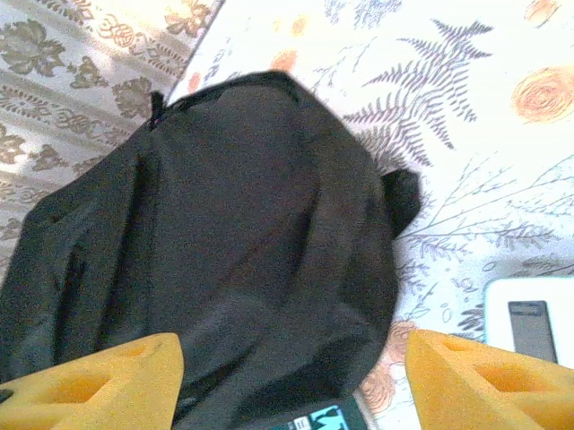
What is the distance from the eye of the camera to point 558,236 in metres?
0.190

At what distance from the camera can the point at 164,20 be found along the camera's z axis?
0.470 m

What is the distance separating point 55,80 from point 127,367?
0.510 meters

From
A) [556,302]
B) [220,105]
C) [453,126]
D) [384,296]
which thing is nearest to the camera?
[556,302]

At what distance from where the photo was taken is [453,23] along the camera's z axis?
0.252 metres

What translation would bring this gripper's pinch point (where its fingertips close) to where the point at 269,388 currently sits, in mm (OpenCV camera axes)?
(-13, 65, 108)

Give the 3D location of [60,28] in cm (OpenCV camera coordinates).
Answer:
(-27.8, -22.6, 42.0)

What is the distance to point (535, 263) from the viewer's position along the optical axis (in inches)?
7.64

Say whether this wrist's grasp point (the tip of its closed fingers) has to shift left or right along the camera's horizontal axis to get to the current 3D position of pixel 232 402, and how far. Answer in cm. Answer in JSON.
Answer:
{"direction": "left", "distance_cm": 3.4}

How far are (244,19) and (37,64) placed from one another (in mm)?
264

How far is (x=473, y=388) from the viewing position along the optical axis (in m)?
0.062

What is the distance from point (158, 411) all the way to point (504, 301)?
182mm

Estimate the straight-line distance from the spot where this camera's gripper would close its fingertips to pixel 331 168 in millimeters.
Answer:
134

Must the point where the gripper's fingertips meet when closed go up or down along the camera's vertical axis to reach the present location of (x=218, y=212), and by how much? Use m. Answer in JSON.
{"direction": "up", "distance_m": 0.037}

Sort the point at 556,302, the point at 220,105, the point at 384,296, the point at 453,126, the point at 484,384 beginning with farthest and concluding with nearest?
the point at 220,105 > the point at 453,126 > the point at 384,296 > the point at 556,302 > the point at 484,384

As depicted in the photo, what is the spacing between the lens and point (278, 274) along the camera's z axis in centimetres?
18.8

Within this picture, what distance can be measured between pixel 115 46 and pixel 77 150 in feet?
0.550

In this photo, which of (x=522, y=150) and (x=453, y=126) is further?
(x=453, y=126)

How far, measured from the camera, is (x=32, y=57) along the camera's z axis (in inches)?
16.71

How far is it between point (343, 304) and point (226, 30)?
1.302 ft

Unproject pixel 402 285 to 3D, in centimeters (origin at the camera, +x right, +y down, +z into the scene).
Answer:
(7.7, 4.9, 24.0)

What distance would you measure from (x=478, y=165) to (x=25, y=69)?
51.4cm

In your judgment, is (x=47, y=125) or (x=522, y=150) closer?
(x=522, y=150)

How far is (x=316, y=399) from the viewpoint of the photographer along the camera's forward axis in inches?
8.22

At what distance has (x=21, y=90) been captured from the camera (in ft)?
1.441

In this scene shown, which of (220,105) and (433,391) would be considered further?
(220,105)

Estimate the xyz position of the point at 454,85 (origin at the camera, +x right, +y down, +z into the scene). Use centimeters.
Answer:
(11.5, -9.0, 24.3)
